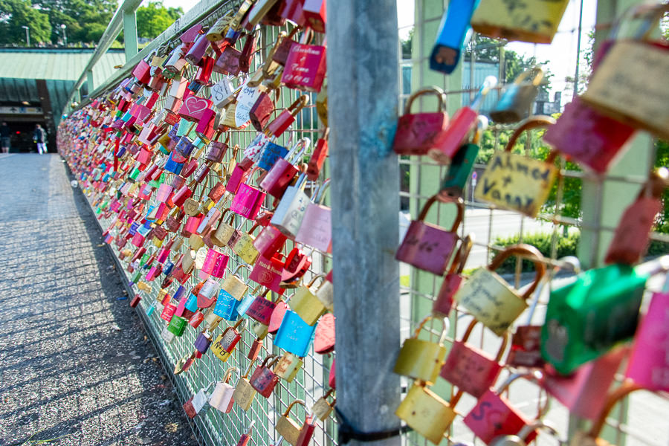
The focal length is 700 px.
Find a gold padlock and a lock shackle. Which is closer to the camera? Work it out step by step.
Gold padlock: pixel (499, 291), depth ≈ 37.8 cm
Lock shackle: pixel (612, 404), depth ≈ 32.2 cm
Compare the depths: 32.2 < 37.8
Closer: lock shackle
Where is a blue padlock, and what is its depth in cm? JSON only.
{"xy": [294, 334], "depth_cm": 54.5}
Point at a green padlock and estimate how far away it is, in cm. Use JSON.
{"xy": [591, 316], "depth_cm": 31.2}
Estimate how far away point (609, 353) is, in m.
0.326
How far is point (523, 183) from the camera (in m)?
0.360
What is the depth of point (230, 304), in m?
0.676
